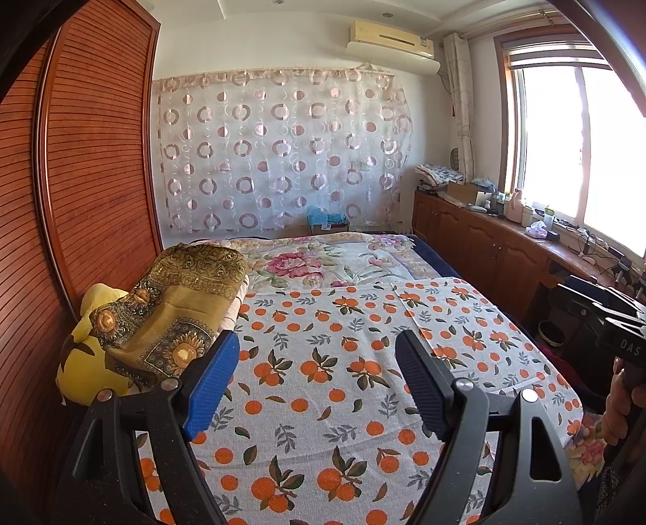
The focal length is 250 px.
What's the distance to the spot at pixel (x=265, y=268) from the camera position in feet?
3.7
How far off is the spot at pixel (x=265, y=268) from the spot at pixel (x=407, y=349) in feet?
3.5
What is the depth value of the spot at pixel (x=431, y=100) in feet?
5.8
Is it the spot at pixel (x=470, y=389) or the spot at pixel (x=407, y=349) that's closer to the camera?
spot at pixel (x=470, y=389)
How far does the camera sit from the spot at pixel (x=167, y=91) in feet?
4.6
How far away does the spot at pixel (x=302, y=196) sit from the point where this was shot in feet?
6.6
Say how far the spot at pixel (x=318, y=167) is from the spot at pixel (x=431, y=100). In feet, please.
4.4
From the spot at pixel (x=470, y=389), how far is the spot at pixel (x=167, y=91) in feet?
7.9
